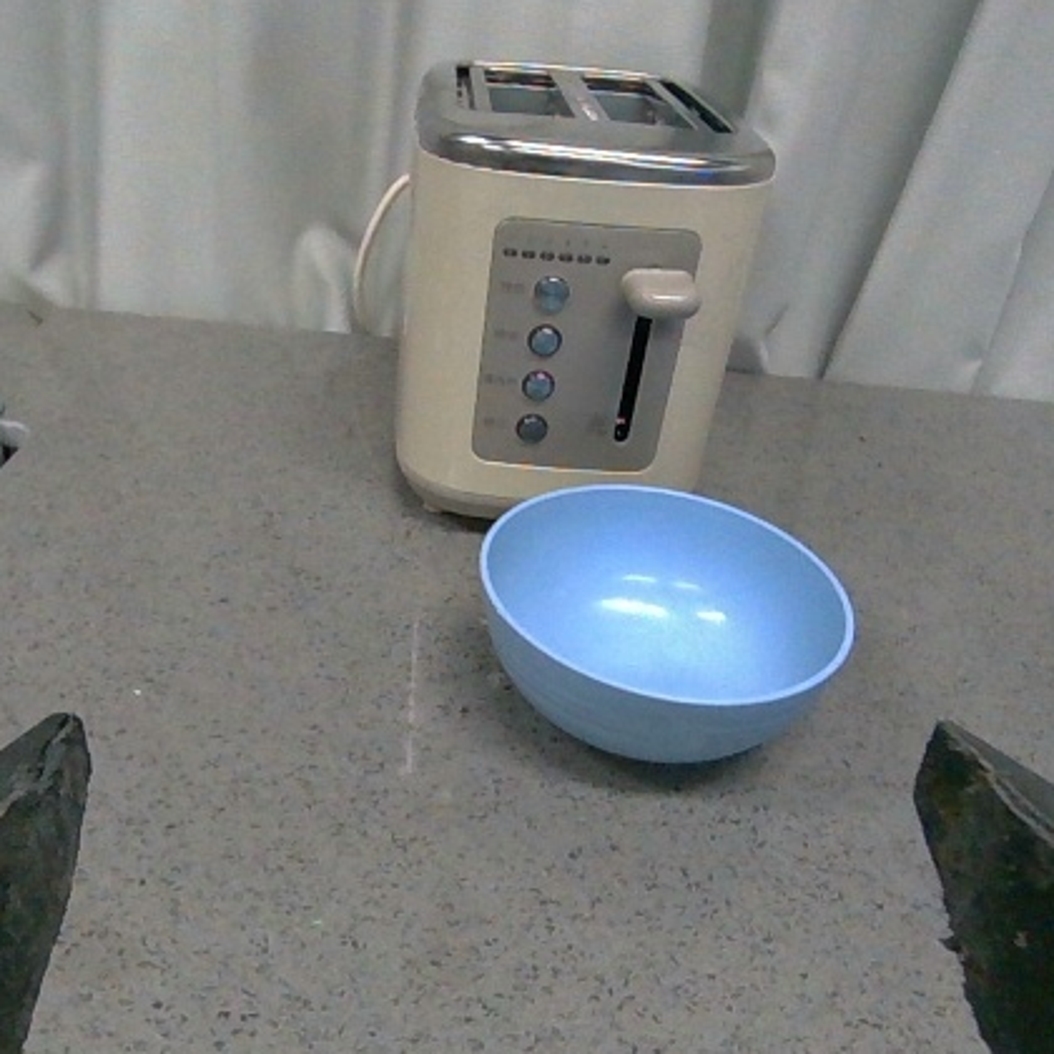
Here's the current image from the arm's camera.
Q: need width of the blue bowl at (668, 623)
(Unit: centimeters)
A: about 12.9 cm
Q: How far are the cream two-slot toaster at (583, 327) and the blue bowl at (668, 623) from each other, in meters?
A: about 0.130 m
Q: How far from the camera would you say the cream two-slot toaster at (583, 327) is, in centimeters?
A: about 42.4 cm
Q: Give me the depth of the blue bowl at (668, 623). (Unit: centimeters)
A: about 42.3 cm
